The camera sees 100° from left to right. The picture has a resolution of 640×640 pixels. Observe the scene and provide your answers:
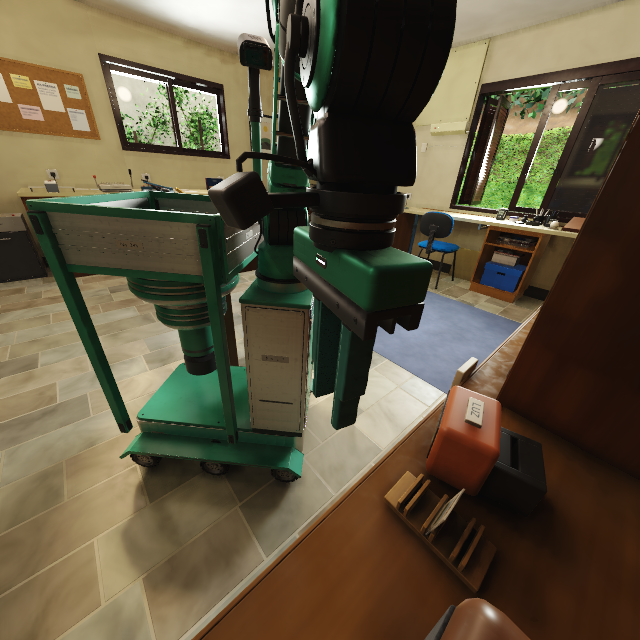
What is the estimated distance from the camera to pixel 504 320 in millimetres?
2459

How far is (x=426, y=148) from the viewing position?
3408 mm

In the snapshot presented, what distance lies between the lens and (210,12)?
2.543 metres

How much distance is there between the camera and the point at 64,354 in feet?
5.604

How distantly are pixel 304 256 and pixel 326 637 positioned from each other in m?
0.347

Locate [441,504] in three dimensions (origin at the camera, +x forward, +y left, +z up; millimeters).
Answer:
(327, -148, -225)

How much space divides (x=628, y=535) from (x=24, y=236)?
4.099 m

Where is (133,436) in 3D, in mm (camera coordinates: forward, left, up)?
(1221, 851, -531)

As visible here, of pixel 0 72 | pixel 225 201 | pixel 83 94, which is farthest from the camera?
pixel 83 94

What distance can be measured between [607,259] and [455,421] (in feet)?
0.972

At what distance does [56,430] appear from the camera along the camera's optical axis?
4.028ft

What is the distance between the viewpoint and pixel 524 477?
32.7 centimetres

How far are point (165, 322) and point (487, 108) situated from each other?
3.930m

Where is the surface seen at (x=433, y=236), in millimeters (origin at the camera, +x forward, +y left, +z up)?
(2898, -1229, 904)

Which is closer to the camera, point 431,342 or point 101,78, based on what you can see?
point 431,342

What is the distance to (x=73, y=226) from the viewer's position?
25.53 inches

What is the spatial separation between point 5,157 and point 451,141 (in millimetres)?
4662

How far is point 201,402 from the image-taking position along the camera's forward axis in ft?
3.714

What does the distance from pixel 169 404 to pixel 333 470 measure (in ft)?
2.424

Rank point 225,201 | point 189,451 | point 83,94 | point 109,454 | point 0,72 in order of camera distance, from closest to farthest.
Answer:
point 225,201
point 189,451
point 109,454
point 0,72
point 83,94

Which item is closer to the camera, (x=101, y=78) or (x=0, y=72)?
(x=0, y=72)

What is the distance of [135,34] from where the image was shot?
2808 mm

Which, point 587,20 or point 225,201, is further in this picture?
point 587,20
